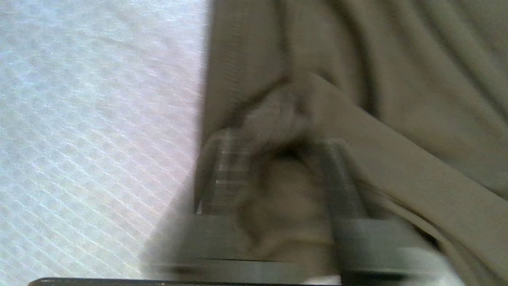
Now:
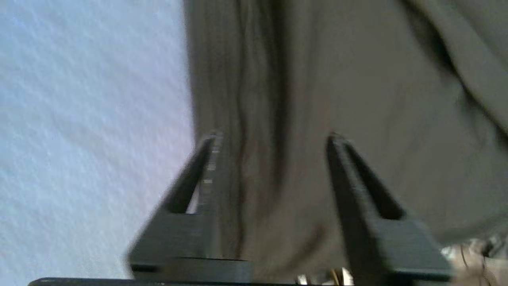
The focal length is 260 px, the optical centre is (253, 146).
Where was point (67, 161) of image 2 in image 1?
[87, 231]
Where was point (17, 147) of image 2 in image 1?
[49, 215]
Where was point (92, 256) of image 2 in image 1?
out of view
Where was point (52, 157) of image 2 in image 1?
[75, 226]
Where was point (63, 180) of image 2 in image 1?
[81, 248]
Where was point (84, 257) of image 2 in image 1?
out of view
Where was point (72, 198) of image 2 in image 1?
[87, 264]
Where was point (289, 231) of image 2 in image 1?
out of view
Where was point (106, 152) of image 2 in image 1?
[122, 225]
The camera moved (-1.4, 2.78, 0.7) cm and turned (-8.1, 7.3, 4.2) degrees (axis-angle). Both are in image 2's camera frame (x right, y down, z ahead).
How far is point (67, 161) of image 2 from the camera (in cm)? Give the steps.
Same point in image 1: (87, 231)
Lens distortion: small
Corrected for the turn = (87, 231) rotated by (8.1, -7.3, -4.2) degrees = (50, 211)
Parallax in y = 211 - 161 = 50 px
Pixels from centre = 211 - 146 = 65 px
Depth = (focal length * move down - pixels from centre * move ahead) / parallax = (260 * 2.78 - 65 * 0.7) / 50 = (722.8 - 45.5) / 50 = 677.3 / 50 = 13.5 cm
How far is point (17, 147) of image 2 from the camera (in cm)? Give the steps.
Same point in image 1: (49, 215)
Lens distortion: small
Corrected for the turn = (49, 215) rotated by (8.1, -7.3, -4.2) degrees = (3, 200)
Parallax in y = 200 - 147 = 53 px
Pixels from centre = 200 - 146 = 54 px
Depth = (focal length * move down - pixels from centre * move ahead) / parallax = (260 * 2.78 - 54 * 0.7) / 53 = (722.8 - 37.8) / 53 = 685 / 53 = 12.9 cm
